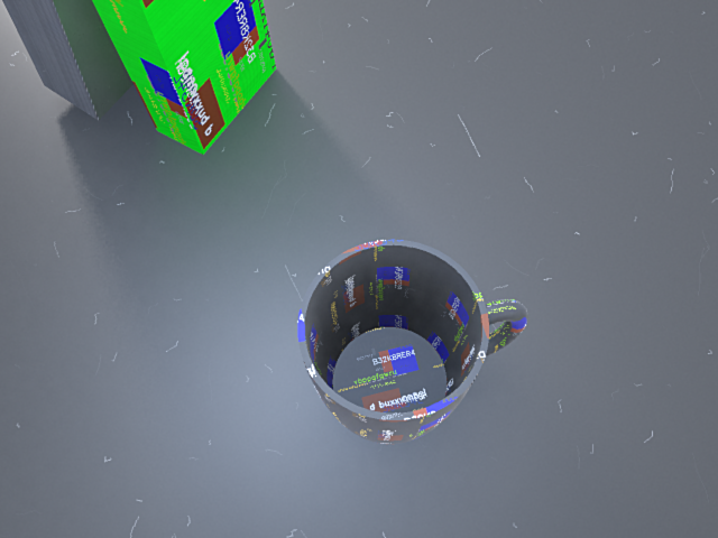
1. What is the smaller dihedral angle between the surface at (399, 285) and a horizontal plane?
87°
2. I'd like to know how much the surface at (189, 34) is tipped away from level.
90°
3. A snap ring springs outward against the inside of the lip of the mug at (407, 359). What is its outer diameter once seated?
8 centimetres
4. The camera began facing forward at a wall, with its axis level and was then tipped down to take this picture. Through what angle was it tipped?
65°
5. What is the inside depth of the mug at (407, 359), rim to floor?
9 centimetres
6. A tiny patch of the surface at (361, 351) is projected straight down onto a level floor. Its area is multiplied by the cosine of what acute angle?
0°
